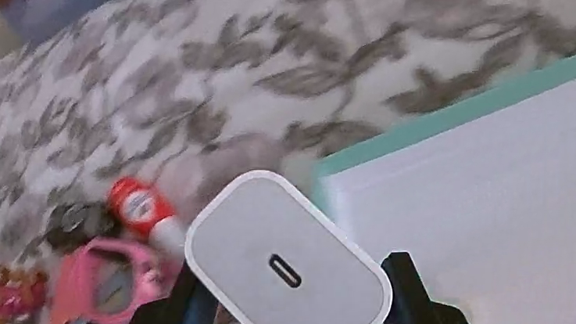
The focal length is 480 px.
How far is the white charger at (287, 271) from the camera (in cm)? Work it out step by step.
Physical size ≈ 2.7 cm
Opposite edges: (239, 321), (333, 224)
Apparent size = √((333 − 239)² + (321 − 224)²) = 135 px
Depth = focal length × physical size / apparent size = 480 × 2.7 / 135 = 9.6 cm
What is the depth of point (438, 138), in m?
0.207
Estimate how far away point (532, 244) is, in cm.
17.7
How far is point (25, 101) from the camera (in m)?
0.457
